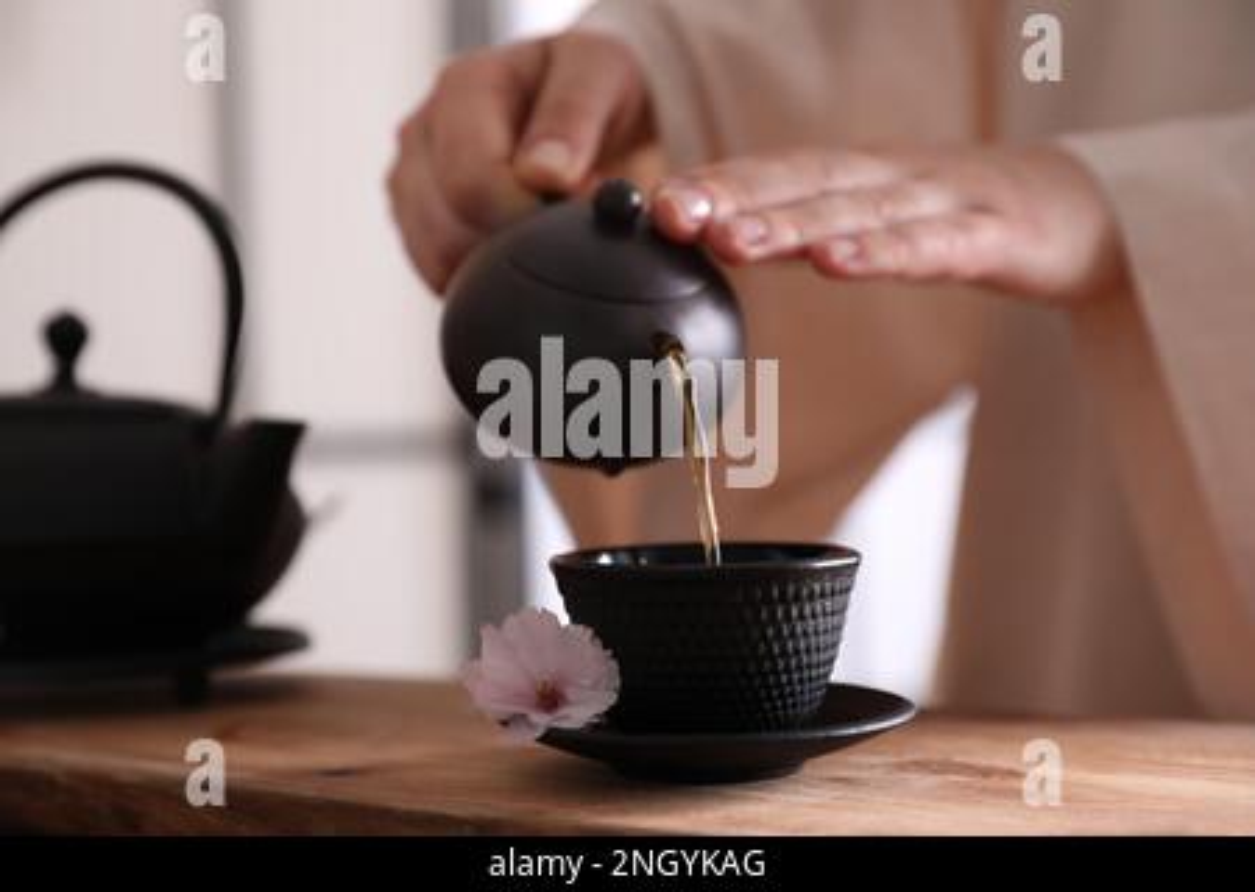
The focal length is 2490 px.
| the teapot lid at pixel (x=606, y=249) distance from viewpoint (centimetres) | 73.6 |
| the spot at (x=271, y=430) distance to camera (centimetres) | 86.3 |
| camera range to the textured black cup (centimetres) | 66.8 |
